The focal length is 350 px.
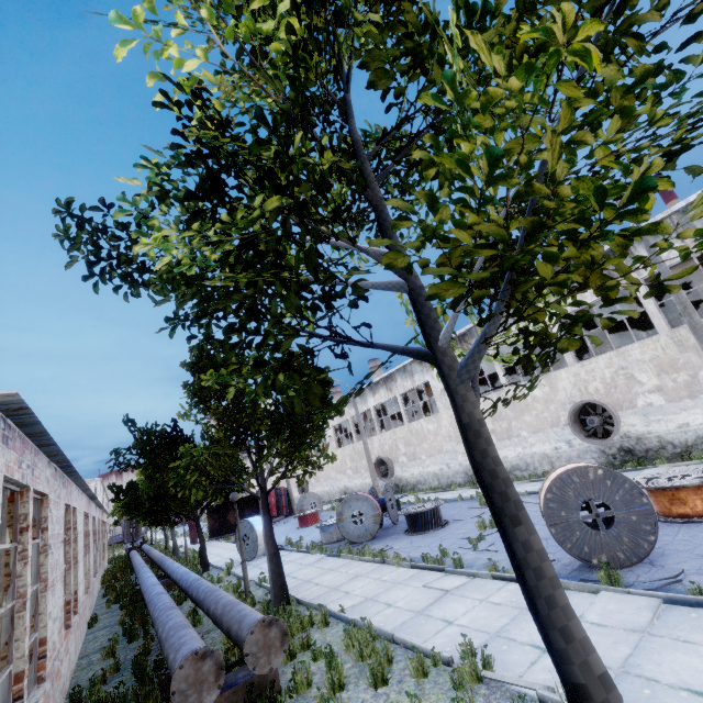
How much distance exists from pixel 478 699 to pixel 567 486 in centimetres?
475

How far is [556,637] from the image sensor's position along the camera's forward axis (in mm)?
2738

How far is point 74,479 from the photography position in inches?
421

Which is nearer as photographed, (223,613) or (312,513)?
(223,613)

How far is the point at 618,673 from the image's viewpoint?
179 inches

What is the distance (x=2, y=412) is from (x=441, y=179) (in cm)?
615

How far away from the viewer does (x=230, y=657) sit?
23.9ft

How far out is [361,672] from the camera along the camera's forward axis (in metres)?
6.06

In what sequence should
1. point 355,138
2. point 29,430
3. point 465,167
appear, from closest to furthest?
1. point 465,167
2. point 355,138
3. point 29,430

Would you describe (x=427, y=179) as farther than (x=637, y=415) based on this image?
No

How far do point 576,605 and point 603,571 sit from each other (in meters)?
0.97

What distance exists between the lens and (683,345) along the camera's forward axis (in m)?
14.9

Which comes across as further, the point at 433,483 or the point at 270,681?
the point at 433,483

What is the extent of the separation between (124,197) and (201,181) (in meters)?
1.57

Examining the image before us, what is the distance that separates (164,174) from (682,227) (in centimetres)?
1968

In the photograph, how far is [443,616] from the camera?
7.26m

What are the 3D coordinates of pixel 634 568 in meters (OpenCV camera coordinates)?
(5.77, 4.43, 7.18)

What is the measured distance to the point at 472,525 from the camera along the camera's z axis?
13.9 m

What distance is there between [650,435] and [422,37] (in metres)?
18.4

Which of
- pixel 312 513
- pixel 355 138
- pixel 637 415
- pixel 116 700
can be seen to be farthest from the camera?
pixel 312 513

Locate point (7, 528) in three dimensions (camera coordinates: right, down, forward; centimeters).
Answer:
(-526, 271, 537)

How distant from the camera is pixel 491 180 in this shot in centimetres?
217

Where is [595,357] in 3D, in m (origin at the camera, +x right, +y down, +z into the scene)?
(12.27, 0.30, 17.64)
